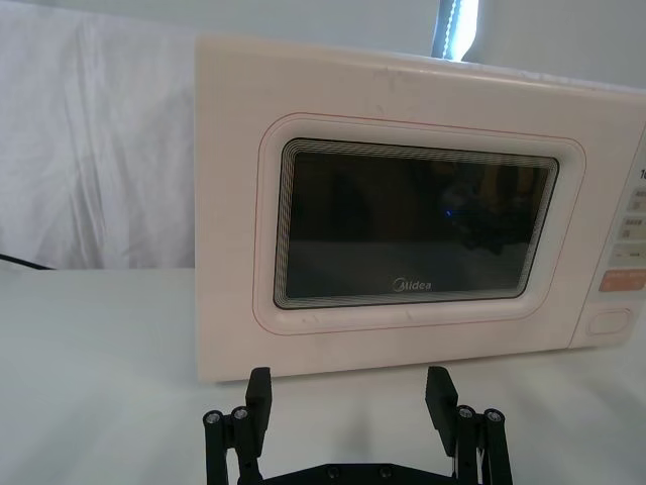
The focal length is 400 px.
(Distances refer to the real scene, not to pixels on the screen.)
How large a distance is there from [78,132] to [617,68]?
3.631ft

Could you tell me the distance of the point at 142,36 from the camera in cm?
49.1

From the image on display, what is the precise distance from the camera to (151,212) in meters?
0.558

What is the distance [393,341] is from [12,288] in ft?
1.343

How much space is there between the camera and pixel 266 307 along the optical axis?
290 mm

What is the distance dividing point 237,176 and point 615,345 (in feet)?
1.442

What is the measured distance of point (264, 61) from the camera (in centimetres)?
22.8

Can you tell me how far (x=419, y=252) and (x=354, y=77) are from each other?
142 mm

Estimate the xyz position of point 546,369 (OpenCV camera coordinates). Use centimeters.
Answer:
(20.8, 12.0, 37.6)

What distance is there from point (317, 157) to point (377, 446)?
0.200m

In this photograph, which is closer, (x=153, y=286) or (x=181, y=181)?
(x=153, y=286)

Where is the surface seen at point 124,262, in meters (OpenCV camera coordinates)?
(-0.290, 0.029, 0.572)

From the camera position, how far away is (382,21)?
2.570ft

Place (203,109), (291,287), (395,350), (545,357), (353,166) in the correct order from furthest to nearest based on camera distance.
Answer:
1. (545,357)
2. (395,350)
3. (291,287)
4. (353,166)
5. (203,109)

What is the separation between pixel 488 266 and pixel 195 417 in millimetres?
260

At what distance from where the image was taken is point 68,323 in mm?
377

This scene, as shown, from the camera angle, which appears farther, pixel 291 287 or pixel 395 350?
pixel 395 350

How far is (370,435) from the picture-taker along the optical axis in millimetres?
281

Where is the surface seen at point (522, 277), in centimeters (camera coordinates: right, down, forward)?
(17.5, 3.2, 35.7)

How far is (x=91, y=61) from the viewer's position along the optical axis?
0.483 metres

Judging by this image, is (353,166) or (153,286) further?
(153,286)

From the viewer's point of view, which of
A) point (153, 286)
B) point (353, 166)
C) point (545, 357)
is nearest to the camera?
point (353, 166)

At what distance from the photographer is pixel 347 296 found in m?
0.312
